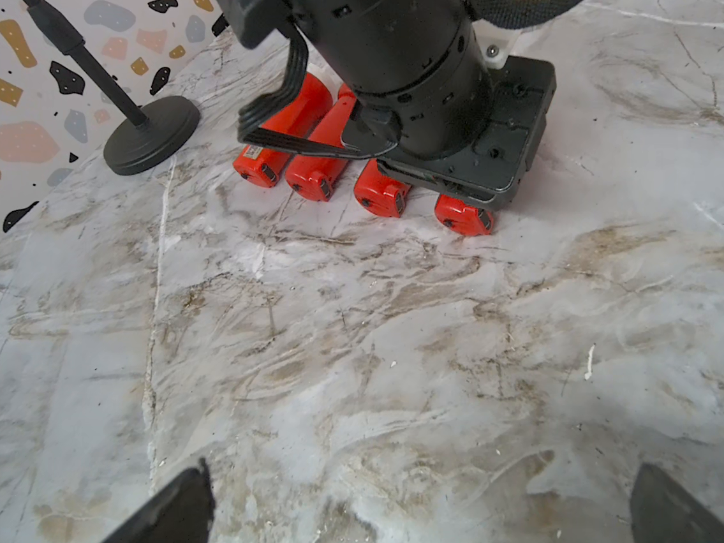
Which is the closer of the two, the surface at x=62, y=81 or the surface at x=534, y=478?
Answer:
the surface at x=534, y=478
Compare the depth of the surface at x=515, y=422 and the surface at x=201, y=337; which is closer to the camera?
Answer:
the surface at x=515, y=422
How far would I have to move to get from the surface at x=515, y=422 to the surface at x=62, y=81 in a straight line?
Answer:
0.682 meters
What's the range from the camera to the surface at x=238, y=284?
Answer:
0.351 meters
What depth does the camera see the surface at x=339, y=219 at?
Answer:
0.348 meters
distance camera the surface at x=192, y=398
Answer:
0.309 meters
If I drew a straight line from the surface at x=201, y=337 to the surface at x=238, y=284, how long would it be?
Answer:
0.044 meters
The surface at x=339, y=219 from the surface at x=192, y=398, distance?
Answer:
0.155 meters
